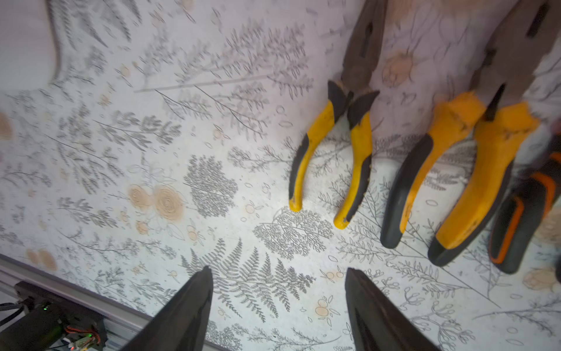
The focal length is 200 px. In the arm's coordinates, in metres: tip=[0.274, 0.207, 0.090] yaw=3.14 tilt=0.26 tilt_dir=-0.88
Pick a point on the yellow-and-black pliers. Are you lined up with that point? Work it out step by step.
Yellow-and-black pliers: pixel (491, 108)
Where the gripper would land: (291, 211)
Gap right in the image ≈ 0.117 m
Gap up in the image ≈ 0.077 m
Image right, in the arm's axes = (cos(yaw), sin(yaw)) = (cos(3.14), sin(3.14)) = (-1.000, 0.002)
Image up, in the arm's axes = (-sin(yaw), cos(yaw)) = (-0.002, -1.000)
Move = gap right * image right + gap up * image up = 0.117 * (-1.000, 0.002) + 0.077 * (-0.002, -1.000) = (-0.117, -0.077) m
Goal = tip + move = (0.274, 0.207) + (-0.117, -0.077) = (0.157, 0.130) m
Distance to move = sqrt((-0.117)^2 + (-0.077)^2) = 0.140 m
Lined up (within 0.02 m)? 0.140 >= 0.02, so no
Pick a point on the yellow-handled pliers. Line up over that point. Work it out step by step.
Yellow-handled pliers: pixel (351, 96)
Where the gripper would land: (291, 211)
Gap right in the image ≈ 0.039 m
Gap up in the image ≈ 0.085 m
Image right, in the arm's axes = (cos(yaw), sin(yaw)) = (cos(3.14), sin(3.14)) = (-1.000, 0.002)
Image up, in the arm's axes = (-sin(yaw), cos(yaw)) = (-0.002, -1.000)
Move = gap right * image right + gap up * image up = 0.039 * (-1.000, 0.002) + 0.085 * (-0.002, -1.000) = (-0.039, -0.085) m
Goal = tip + move = (0.274, 0.207) + (-0.039, -0.085) = (0.235, 0.122) m
Distance to move = sqrt((-0.039)^2 + (-0.085)^2) = 0.094 m
Already lined up (within 0.02 m)? 0.094 >= 0.02, so no
